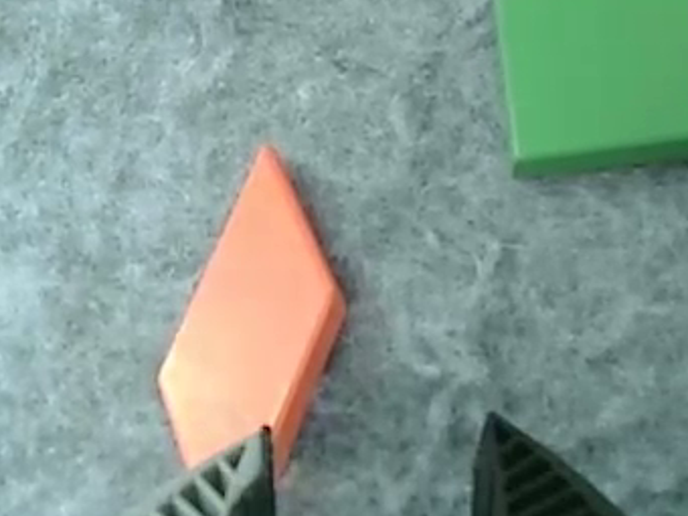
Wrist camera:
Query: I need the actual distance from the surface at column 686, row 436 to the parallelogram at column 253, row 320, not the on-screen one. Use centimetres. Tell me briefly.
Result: Approximately 6.8cm.
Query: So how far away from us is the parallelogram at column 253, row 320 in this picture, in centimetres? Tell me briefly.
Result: Its depth is about 14.3cm.
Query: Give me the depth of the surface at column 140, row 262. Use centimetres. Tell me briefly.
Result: 16.0cm from the camera.
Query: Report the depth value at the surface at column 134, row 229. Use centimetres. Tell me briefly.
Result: About 16.2cm.
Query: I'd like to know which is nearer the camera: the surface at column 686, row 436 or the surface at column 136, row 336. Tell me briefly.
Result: That would be the surface at column 686, row 436.
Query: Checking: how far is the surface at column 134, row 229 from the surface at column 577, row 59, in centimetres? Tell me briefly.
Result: It's about 8.0cm.
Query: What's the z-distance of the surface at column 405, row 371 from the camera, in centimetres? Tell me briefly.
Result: That's 14.5cm.
